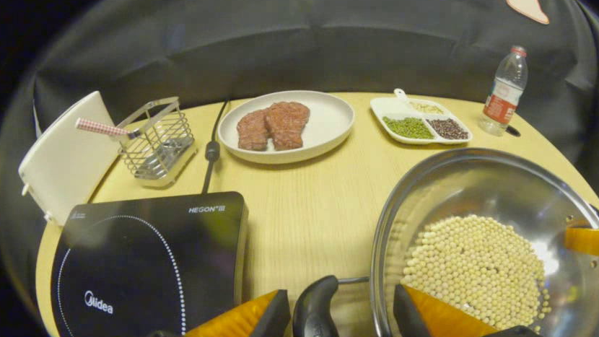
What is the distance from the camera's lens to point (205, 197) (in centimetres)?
19.8

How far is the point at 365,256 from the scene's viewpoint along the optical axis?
19.0 centimetres

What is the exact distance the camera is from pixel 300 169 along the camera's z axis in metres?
0.295

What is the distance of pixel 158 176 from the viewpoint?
278 mm

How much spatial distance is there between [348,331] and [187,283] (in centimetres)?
12.8

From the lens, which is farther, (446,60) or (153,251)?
(446,60)

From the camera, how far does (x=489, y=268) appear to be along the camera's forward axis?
0.468ft

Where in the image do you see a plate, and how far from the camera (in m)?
(328, 126), 0.361 m

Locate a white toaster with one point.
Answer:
(65,155)

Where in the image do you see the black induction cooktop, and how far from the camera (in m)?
[148,263], 0.142 m

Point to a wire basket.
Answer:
(155,141)

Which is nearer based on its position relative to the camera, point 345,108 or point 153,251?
point 153,251

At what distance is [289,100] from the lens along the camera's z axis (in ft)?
1.385

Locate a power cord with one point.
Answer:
(209, 151)

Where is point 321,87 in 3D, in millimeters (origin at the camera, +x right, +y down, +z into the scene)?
(42, -203, 480)

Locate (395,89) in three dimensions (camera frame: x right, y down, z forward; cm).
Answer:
(20.9, -21.3, 46.7)

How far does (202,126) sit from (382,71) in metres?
0.394

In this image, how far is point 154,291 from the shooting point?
0.123 metres

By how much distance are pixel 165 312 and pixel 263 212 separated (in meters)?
0.156

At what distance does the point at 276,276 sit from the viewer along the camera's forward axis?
18.4cm

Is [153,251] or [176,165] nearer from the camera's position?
[153,251]

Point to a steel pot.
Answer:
(487, 184)

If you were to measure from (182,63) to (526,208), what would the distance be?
658 millimetres
